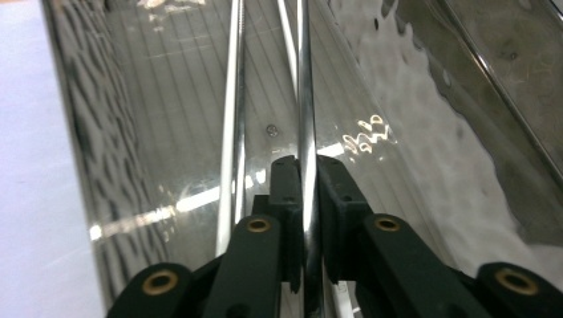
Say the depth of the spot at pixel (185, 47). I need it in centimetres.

Around 18.7 centimetres

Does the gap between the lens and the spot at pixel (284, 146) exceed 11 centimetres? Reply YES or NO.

YES

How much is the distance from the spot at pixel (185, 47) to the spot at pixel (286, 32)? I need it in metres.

Around 0.068 metres

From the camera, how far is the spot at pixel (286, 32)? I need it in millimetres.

Around 198 millimetres

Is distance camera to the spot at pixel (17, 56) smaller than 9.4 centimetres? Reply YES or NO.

NO

